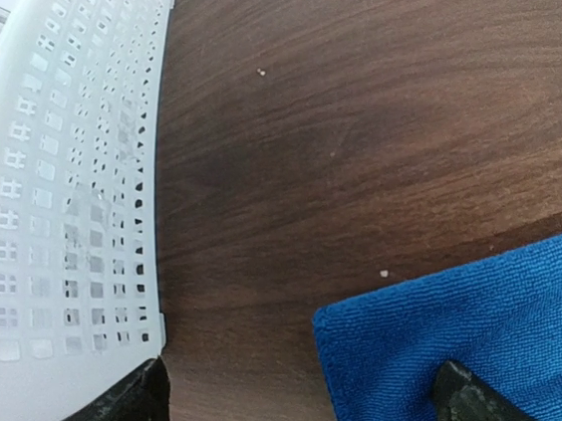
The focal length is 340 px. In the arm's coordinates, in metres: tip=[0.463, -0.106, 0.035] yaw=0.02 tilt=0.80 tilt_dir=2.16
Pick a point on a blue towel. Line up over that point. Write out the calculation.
Blue towel: at (521, 315)
Going straight down, the gripper lands at: (323, 372)
Gap right in the picture: about 0.065 m
Gap up in the picture: about 0.019 m
Picture right, in the arm's axes = (cos(yaw), sin(yaw)) = (cos(0.02), sin(0.02)) = (1.000, 0.020)
Picture up, in the arm's axes = (-sin(yaw), cos(yaw)) = (-0.020, 1.000)
Move = gap right * picture right + gap up * picture up = 0.065 * (1.000, 0.020) + 0.019 * (-0.020, 1.000) = (0.065, 0.020) m
New position = tip + move = (0.463, -0.106) + (0.065, 0.020) = (0.528, -0.086) m
Length of the move = sqrt(0.065^2 + 0.020^2) = 0.068 m
Lined up to begin with (within 0.02 m)? 0.068 >= 0.02, so no
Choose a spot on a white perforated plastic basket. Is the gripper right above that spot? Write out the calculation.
White perforated plastic basket: at (67, 318)
Going straight down, the gripper lands at: (323, 372)
Gap right in the picture: about -0.078 m
Gap up in the picture: about 0.014 m
Picture right, in the arm's axes = (cos(yaw), sin(yaw)) = (cos(0.02), sin(0.02)) = (1.000, 0.020)
Picture up, in the arm's axes = (-sin(yaw), cos(yaw)) = (-0.020, 1.000)
Move = gap right * picture right + gap up * picture up = -0.078 * (1.000, 0.020) + 0.014 * (-0.020, 1.000) = (-0.078, 0.012) m
New position = tip + move = (0.463, -0.106) + (-0.078, 0.012) = (0.385, -0.094) m
Length of the move = sqrt((-0.078)^2 + 0.012^2) = 0.079 m
Lined up (within 0.02 m)? 0.079 >= 0.02, so no
